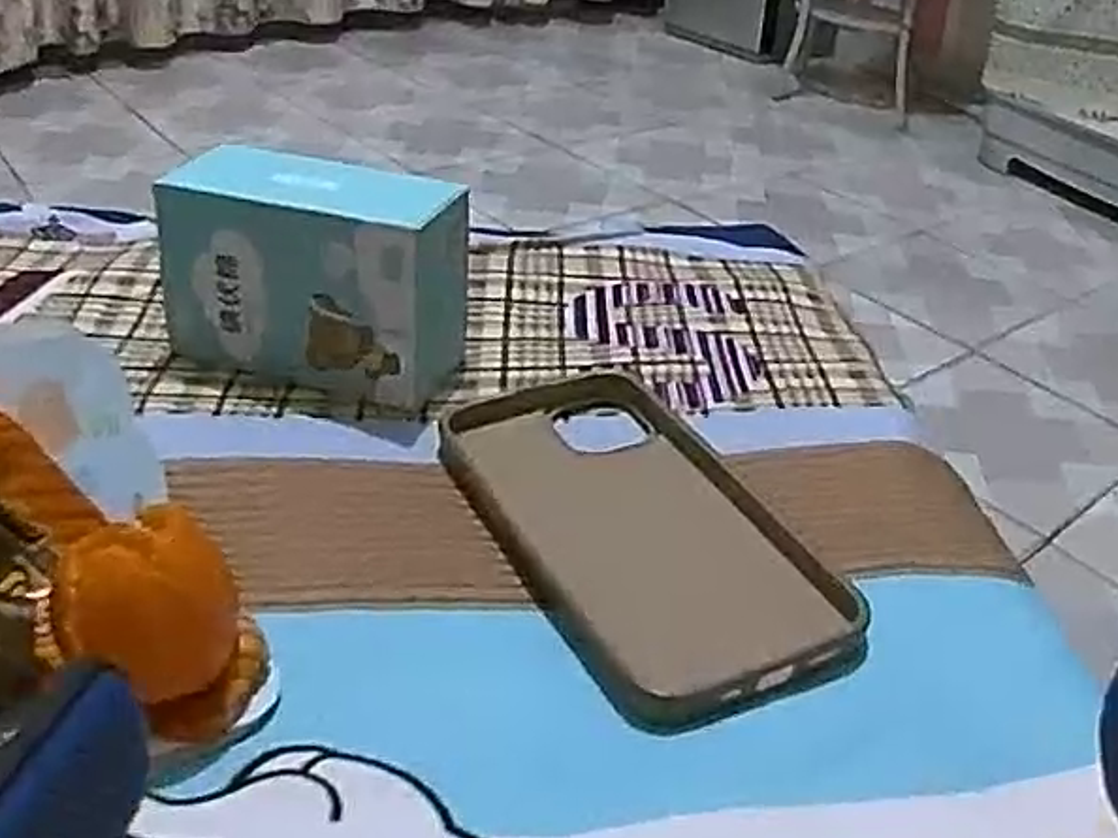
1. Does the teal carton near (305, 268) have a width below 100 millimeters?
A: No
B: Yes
B
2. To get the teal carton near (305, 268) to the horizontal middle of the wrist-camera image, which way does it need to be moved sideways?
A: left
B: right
B
